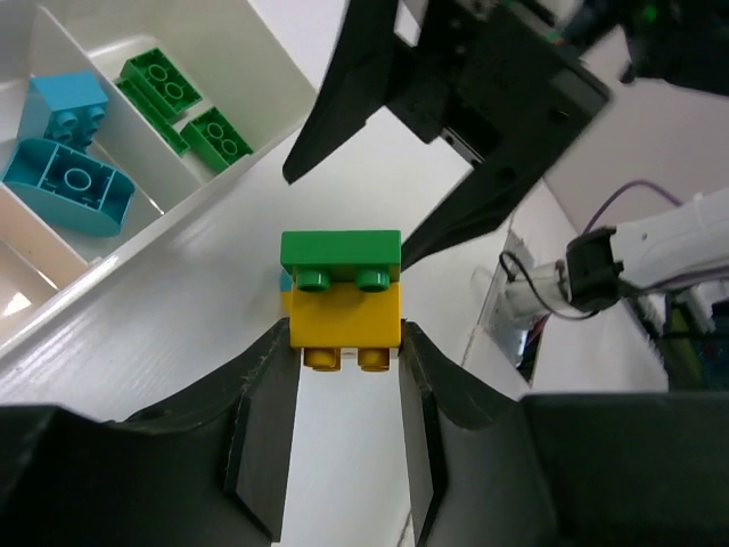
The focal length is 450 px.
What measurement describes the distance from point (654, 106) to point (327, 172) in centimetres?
54.3

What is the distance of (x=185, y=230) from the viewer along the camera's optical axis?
0.335 meters

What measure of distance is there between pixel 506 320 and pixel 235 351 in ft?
1.281

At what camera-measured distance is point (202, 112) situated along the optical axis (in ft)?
1.209

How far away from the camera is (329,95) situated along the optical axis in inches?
8.44

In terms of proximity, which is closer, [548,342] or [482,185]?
[482,185]

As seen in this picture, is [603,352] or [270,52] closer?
[270,52]

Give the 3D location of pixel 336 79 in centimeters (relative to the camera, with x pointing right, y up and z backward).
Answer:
(-1.5, 9.2, -21.1)

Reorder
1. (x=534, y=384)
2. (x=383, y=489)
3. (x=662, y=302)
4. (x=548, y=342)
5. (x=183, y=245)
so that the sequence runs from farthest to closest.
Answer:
(x=662, y=302) → (x=548, y=342) → (x=534, y=384) → (x=383, y=489) → (x=183, y=245)

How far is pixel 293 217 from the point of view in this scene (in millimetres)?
409

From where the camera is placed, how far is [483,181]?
0.192m

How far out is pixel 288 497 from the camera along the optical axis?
1.087ft

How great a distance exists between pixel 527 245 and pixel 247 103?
1.640ft

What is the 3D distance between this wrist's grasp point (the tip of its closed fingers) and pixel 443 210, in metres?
0.083

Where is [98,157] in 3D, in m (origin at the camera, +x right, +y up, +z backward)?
(-0.182, 0.078, -0.298)

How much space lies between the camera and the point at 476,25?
192 millimetres

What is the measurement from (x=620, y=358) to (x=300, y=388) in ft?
2.422

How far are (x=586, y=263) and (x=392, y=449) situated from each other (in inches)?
12.07

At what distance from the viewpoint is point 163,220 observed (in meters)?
0.230

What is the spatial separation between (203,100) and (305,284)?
0.318 m

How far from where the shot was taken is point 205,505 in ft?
0.203

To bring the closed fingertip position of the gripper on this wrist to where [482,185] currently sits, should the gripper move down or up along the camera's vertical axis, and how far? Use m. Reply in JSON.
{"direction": "up", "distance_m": 0.057}

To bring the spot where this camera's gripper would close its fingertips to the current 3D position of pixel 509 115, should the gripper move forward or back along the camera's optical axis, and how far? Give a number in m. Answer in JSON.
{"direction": "forward", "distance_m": 0.040}

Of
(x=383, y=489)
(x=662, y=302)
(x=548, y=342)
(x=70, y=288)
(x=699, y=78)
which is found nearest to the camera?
(x=70, y=288)

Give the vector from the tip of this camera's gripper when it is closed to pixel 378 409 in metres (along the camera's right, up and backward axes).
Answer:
(0.016, -0.107, -0.265)

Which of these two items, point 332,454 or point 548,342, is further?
point 548,342

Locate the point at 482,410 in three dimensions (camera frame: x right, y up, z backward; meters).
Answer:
(0.019, -0.022, -0.073)
